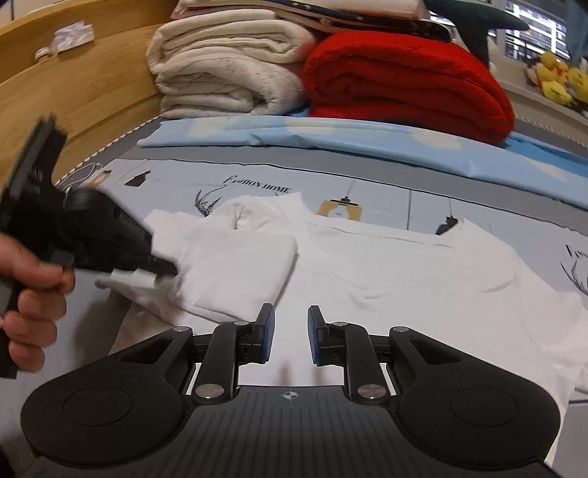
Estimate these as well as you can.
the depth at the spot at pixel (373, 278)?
0.293 meters
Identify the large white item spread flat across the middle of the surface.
a white shirt
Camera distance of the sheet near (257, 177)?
0.480 meters
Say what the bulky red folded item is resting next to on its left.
a stack of folded cream blankets
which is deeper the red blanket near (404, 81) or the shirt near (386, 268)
the red blanket
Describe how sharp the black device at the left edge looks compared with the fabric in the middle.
blurrier than the fabric
